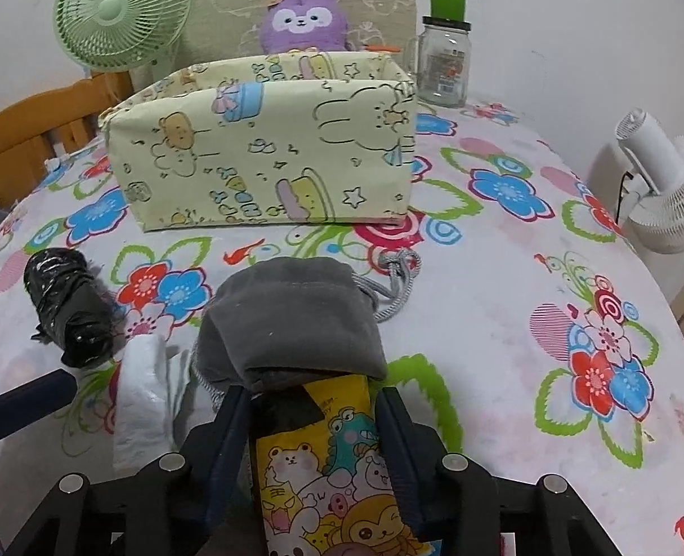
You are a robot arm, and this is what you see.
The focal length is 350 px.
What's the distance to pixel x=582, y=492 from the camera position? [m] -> ~0.103 m
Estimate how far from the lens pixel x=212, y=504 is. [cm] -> ~6.2 cm
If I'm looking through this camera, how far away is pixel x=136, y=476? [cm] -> ~6.1 cm
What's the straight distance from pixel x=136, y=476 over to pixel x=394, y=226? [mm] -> ~206 mm
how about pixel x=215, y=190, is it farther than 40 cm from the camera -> no
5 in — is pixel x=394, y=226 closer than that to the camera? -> no
